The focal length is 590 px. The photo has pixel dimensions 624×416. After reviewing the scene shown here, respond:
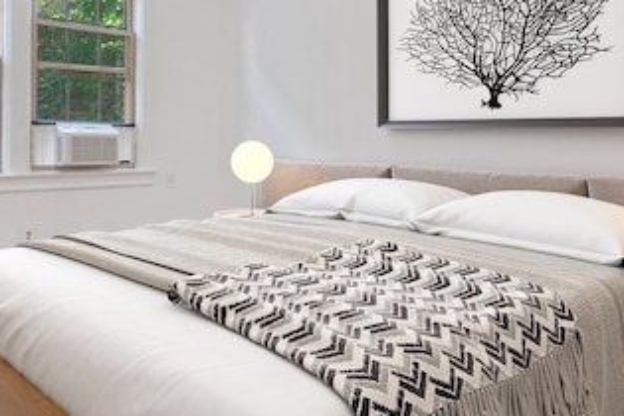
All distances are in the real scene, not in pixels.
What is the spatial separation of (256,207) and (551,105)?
2242 mm

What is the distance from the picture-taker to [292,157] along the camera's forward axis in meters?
4.36

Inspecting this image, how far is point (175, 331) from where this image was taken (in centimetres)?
143

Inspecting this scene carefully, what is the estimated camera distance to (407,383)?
3.94 feet

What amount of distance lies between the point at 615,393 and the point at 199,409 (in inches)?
50.0

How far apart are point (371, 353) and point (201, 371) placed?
13.5 inches

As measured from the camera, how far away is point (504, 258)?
7.31 feet

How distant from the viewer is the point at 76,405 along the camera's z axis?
140 centimetres

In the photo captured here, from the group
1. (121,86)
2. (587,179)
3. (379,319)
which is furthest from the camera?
(121,86)

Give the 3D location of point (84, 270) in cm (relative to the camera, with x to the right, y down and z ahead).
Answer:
(-77, 20, 198)

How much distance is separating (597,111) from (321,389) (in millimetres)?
2282

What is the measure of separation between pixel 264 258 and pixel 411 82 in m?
1.86

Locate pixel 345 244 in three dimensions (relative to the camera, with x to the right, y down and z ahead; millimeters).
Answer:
(125, 132, 2368)

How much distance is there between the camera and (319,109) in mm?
4126

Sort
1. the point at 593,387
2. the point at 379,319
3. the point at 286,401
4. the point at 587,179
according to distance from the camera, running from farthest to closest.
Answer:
the point at 587,179 → the point at 593,387 → the point at 379,319 → the point at 286,401

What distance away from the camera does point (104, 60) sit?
4258 mm

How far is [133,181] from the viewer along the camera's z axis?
4.44 metres

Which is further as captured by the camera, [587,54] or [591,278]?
[587,54]

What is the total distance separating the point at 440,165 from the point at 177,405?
258cm

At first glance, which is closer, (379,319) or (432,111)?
(379,319)

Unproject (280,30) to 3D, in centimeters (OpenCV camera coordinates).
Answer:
(-24, -134, 433)

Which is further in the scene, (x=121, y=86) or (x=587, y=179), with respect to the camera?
(x=121, y=86)

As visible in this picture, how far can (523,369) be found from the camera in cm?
147
